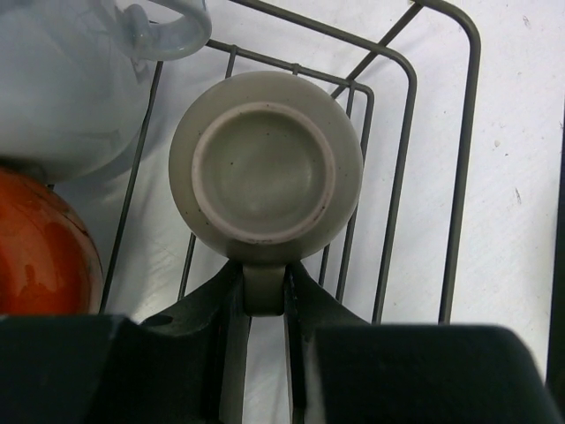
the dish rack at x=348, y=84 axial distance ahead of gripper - 86 millimetres
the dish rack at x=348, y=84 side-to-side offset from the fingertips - 40 millimetres to the right
